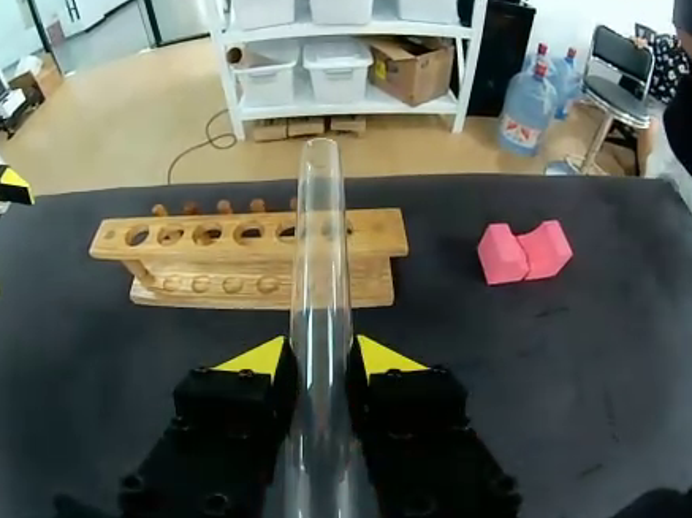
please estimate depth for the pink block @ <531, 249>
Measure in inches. 11.3 inches
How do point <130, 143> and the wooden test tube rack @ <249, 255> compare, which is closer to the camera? the wooden test tube rack @ <249, 255>
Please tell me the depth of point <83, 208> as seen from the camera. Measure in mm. 335 millimeters
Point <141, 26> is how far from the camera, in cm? 267.0 centimeters
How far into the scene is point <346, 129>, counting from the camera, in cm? 157.7 centimeters
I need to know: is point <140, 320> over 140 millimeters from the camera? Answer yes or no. yes
